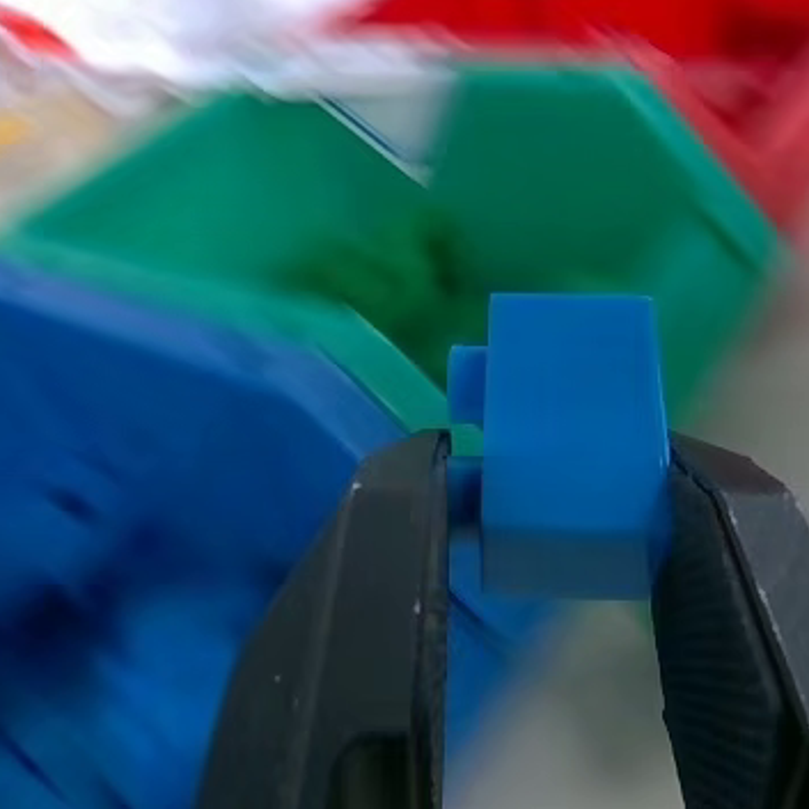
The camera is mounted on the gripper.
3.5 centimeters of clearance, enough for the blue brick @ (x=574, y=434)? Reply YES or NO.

YES

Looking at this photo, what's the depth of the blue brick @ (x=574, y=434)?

91 millimeters

